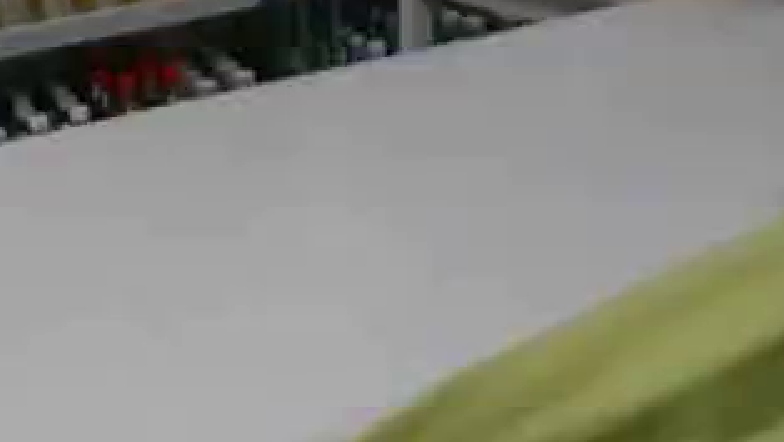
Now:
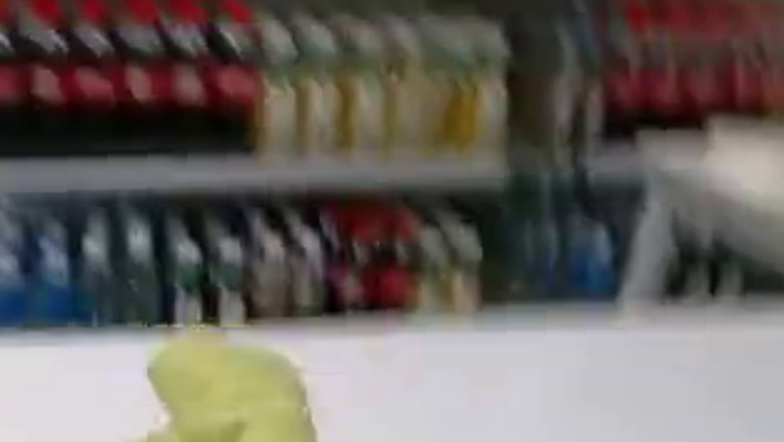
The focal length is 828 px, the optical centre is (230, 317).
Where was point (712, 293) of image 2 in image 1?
hidden
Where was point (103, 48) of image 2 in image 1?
out of view
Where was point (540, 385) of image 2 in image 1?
[215, 150]
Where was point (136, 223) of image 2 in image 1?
out of view
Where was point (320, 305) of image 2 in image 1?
hidden
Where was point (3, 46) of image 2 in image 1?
out of view
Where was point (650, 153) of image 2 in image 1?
out of view
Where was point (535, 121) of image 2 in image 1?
out of view
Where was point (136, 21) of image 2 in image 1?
out of view
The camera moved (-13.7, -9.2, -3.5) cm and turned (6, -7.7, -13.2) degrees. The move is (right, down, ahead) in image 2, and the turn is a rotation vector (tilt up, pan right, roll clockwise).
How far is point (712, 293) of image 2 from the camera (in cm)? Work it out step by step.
In image 1: hidden, so can't triangulate
Depth by eye ≈ 161.1 cm
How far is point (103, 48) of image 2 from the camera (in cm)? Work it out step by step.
In image 1: out of view, so can't triangulate
Depth by eye ≈ 122.8 cm
